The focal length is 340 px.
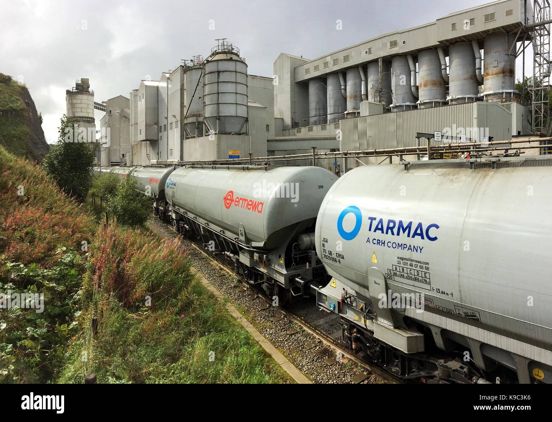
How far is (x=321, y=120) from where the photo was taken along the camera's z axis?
51344mm

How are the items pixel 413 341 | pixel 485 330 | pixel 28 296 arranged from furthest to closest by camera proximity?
pixel 28 296
pixel 413 341
pixel 485 330

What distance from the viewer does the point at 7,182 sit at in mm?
12609

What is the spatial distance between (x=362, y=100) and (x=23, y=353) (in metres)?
45.2

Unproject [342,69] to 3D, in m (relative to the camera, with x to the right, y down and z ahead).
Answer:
(8.95, -19.11, 46.19)

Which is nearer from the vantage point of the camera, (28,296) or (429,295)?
(429,295)

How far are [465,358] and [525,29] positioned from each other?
36.8 m

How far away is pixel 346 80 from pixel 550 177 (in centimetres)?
4691

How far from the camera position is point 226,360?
272 inches

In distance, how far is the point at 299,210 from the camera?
9102mm

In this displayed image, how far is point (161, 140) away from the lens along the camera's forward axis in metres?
46.8

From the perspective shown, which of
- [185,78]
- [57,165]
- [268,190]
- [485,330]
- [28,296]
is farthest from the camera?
[185,78]

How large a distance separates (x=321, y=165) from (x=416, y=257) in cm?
2955

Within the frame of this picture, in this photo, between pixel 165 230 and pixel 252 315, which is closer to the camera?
pixel 252 315

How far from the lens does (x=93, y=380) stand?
4.51m

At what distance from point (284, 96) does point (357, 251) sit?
50144 millimetres

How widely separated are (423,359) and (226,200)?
774 centimetres

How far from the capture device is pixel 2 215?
33.6 ft

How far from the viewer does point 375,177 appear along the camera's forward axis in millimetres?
6312

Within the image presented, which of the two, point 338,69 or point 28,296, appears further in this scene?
point 338,69

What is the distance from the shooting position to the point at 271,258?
9.78m

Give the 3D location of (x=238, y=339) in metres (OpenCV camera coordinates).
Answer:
(-0.85, 2.94, 7.80)

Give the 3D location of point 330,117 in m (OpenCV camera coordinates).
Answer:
(7.79, -13.50, 49.00)
